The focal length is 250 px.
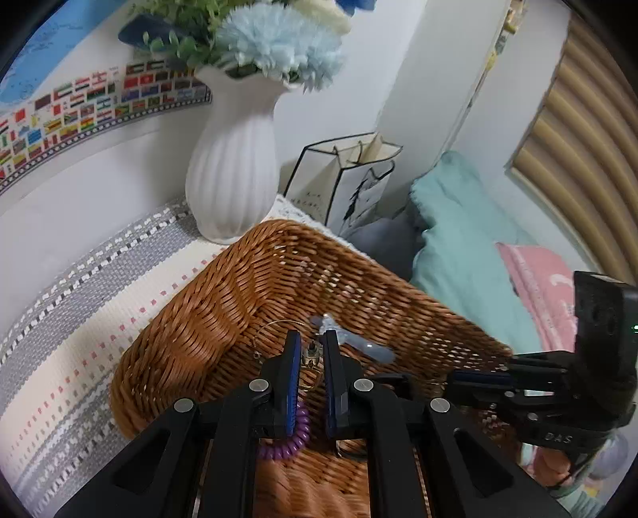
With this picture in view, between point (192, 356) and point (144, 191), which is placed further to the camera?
point (144, 191)

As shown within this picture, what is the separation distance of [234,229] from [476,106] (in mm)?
1286

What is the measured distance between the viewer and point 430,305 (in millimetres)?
185

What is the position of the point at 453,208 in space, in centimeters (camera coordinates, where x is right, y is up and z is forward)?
(35.4, 16.2, 53.5)

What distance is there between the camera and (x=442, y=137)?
541 mm

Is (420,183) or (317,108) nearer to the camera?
(317,108)

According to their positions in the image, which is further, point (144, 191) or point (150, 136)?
point (144, 191)

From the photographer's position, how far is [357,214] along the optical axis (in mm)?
601

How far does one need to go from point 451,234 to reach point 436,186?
32.9 centimetres

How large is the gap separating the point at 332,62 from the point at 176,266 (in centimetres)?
22.4

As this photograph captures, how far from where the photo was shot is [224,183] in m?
0.182

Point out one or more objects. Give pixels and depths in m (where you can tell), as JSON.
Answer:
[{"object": "striped cloth", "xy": [80, 318]}, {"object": "pale blue hair clip", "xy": [354, 342], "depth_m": 0.191}, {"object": "small gold earring", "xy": [311, 355], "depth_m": 0.180}, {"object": "purple coil hair tie", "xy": [297, 434]}, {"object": "brown wicker basket", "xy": [223, 302], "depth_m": 0.158}, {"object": "thin gold hoop", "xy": [271, 330]}]

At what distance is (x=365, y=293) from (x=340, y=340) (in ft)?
0.142

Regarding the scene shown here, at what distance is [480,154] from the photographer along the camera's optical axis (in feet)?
3.021

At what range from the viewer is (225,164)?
17.2 cm

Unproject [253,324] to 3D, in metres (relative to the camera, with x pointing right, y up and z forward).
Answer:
(-0.048, -0.042, 0.190)

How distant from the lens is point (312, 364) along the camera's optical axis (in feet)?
0.577

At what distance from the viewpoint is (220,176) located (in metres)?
0.178
